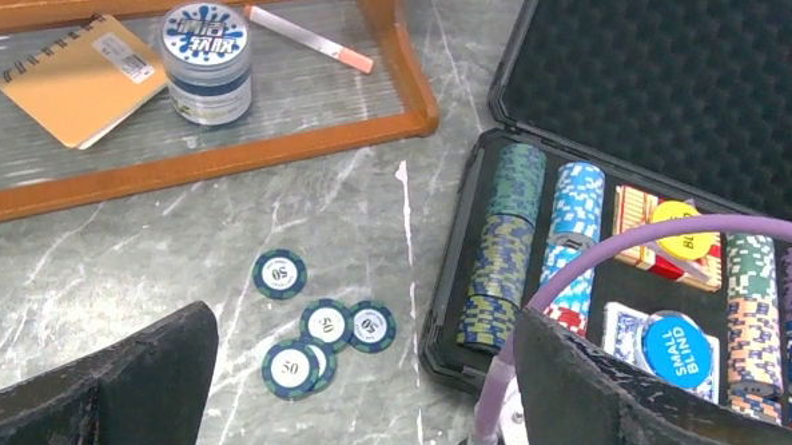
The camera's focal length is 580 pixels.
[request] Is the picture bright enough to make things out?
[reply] Yes, it's evenly lit
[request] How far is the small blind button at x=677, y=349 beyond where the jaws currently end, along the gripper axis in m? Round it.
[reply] 0.12 m.
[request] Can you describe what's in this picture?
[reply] A gripper reaches over a grey marbled surface with a few loose poker chips, an open black case of chips and cards, and a wood-edged tray holding a notebook, a jar and a marker-like stick.
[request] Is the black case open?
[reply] Yes, the black case is open.
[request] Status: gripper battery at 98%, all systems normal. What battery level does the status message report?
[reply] 98%
